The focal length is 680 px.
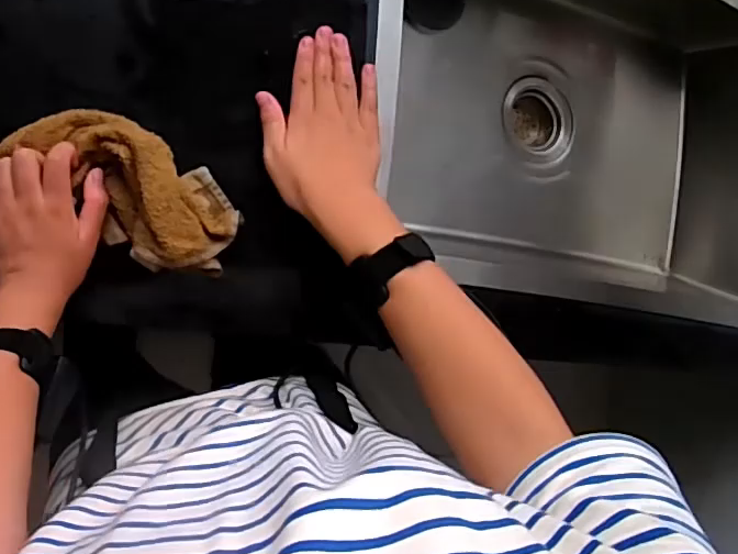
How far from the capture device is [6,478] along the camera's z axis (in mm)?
340

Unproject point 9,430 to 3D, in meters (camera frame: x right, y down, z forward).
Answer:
(-0.216, 0.093, 0.362)

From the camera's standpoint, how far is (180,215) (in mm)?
493

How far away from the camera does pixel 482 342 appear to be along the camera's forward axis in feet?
1.437

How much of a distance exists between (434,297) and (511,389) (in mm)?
82

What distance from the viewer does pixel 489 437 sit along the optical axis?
0.400m

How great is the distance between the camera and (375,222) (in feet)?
1.578

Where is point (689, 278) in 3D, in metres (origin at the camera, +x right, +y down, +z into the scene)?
(0.466, -0.008, 0.892)

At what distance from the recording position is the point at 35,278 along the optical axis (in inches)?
17.75

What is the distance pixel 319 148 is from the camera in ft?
1.686

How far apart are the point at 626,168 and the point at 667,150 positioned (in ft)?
0.251

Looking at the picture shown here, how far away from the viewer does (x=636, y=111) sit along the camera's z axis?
1004 mm

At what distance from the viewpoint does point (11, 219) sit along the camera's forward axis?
449 millimetres

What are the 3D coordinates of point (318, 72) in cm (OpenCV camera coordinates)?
(-3.5, -16.8, 54.1)
